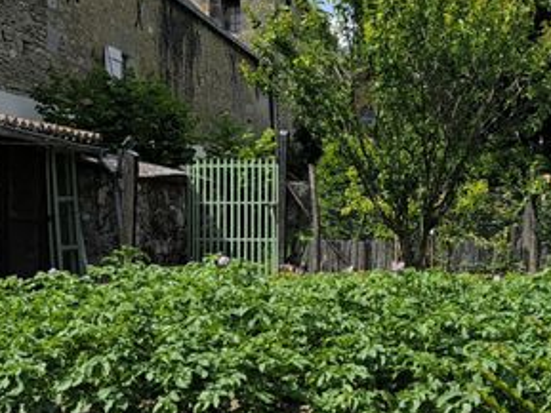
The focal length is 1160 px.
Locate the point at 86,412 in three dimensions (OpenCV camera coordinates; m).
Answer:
(-1.20, 1.33, 7.50)

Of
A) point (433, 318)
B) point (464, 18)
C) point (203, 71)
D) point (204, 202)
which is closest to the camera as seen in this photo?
point (433, 318)

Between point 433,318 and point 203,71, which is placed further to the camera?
point 203,71

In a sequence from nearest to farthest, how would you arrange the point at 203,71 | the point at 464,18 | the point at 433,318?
1. the point at 433,318
2. the point at 464,18
3. the point at 203,71

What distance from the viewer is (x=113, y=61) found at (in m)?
23.6

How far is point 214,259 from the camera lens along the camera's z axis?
12583 millimetres

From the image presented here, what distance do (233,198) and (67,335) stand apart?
9.22 m

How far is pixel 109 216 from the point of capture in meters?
17.3

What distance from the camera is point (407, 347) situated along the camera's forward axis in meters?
7.06

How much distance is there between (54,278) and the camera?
10143mm

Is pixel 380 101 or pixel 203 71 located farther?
pixel 203 71

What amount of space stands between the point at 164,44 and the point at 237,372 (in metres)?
20.5

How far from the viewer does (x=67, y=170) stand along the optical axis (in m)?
16.6

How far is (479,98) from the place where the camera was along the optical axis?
43.2ft

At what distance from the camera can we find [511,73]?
13486 millimetres

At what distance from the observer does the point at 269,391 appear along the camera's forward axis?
7.06 metres

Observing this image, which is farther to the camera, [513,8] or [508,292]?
[513,8]

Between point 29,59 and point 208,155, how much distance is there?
11.8ft

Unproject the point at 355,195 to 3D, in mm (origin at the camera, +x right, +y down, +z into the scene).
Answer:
(966, -132, 13777)

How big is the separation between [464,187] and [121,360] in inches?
294

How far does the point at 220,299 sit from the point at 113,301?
2.68 ft

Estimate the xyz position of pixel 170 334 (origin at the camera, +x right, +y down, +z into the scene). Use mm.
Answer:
(-676, 837, 7593)

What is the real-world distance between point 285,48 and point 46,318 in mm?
6807
